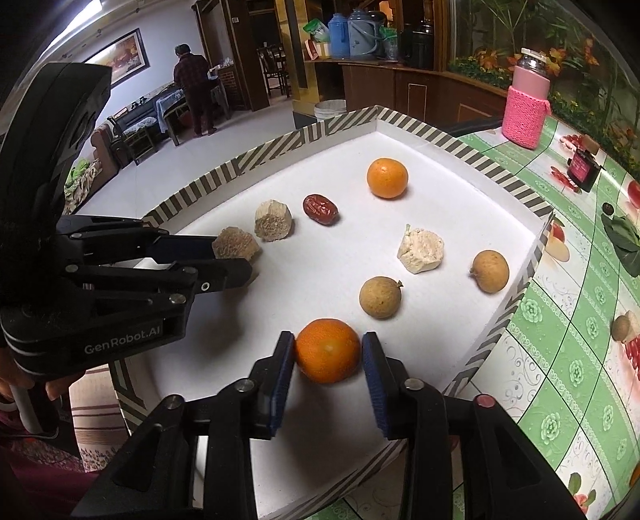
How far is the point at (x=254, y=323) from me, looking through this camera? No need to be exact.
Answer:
0.14 meters.
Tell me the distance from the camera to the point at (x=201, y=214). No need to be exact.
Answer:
0.20 meters.
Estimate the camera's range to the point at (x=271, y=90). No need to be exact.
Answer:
3.34 meters.
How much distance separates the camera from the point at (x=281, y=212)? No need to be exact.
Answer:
0.16 meters.
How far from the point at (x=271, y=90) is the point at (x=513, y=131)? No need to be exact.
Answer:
4.47 meters.
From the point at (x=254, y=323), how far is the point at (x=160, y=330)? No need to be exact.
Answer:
0.07 meters.
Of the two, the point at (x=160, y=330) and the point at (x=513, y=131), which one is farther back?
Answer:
The point at (x=513, y=131).
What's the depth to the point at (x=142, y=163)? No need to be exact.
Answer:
2.55 meters.
